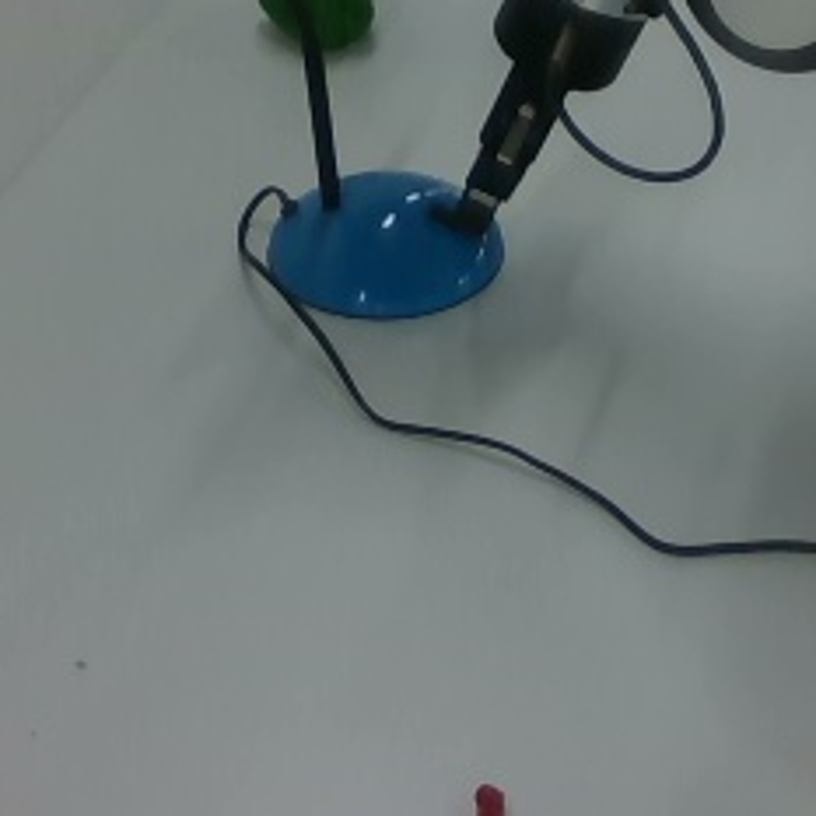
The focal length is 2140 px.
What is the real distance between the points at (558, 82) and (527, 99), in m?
0.020
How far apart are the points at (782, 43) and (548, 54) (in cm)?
17.8
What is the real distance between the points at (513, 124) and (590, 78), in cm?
4.8
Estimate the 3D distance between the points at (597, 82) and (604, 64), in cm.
1.2
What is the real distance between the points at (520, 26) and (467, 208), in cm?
13.2
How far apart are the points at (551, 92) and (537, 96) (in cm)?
0.8
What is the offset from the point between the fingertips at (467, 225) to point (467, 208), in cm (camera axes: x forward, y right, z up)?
-2.3, -0.1, 0.9
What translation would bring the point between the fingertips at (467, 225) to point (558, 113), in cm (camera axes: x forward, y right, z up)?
-7.9, 4.6, 5.8
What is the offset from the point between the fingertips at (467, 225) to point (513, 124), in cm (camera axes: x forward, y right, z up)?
-9.7, 2.0, 5.0
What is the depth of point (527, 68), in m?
1.131
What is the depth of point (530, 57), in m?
1.127
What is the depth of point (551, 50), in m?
1.120
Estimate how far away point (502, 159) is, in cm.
113.9
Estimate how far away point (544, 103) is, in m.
1.138
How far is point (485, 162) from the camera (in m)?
1.142
